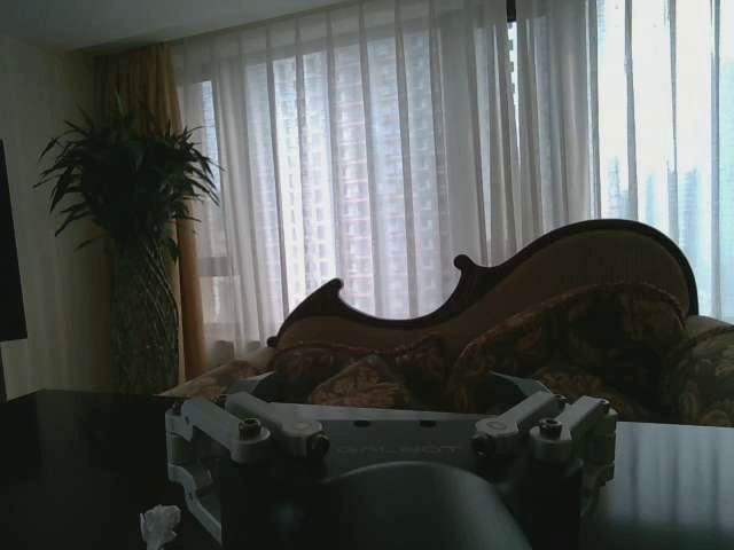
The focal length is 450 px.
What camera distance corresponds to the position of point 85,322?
8.819ft

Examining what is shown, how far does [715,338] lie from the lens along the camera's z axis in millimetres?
1253

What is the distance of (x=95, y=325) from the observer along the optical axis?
275.8 cm

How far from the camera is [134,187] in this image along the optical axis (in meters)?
1.977

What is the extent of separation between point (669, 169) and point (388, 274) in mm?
1447

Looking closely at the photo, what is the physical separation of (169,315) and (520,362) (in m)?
1.611

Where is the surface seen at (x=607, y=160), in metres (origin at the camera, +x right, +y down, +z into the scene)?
(1.184, -0.572, 2.169)

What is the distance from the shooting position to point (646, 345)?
52.98 inches

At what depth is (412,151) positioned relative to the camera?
2.404 meters

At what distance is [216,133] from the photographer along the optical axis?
2.745m

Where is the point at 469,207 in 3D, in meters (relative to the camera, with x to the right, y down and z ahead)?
(0.555, -0.369, 2.348)

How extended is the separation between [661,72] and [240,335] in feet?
8.635

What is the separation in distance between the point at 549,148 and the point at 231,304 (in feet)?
6.662

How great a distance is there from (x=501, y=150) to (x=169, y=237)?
1731 mm

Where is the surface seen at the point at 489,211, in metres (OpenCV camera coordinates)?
(0.651, -0.348, 2.325)

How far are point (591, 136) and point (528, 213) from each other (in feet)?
1.536

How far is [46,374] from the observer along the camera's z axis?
2457 mm

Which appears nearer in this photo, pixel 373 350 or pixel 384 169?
pixel 373 350

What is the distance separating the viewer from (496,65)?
7.437ft

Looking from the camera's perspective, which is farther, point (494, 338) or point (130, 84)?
point (130, 84)

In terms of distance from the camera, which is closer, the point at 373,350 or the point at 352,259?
the point at 373,350
